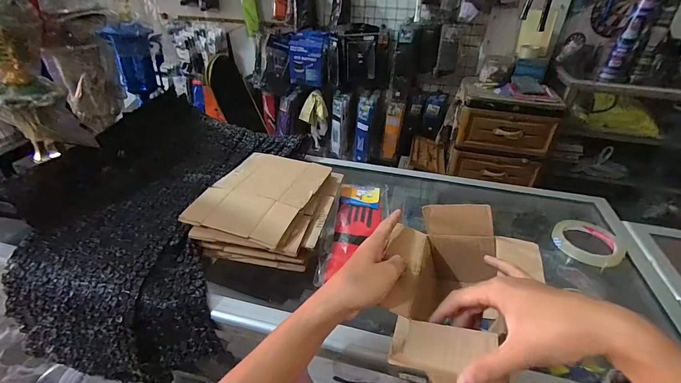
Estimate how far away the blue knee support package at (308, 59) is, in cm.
181.5
